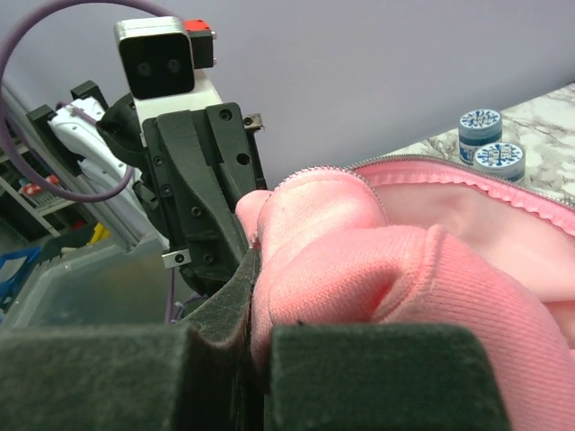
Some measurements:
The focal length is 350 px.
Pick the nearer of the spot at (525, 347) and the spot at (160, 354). The spot at (160, 354) is nearer.
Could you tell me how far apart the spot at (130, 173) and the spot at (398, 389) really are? The distance is about 39.3 cm.
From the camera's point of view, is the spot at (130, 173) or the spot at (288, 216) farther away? The spot at (130, 173).
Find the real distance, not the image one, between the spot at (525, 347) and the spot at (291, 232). I get 6.9 cm.
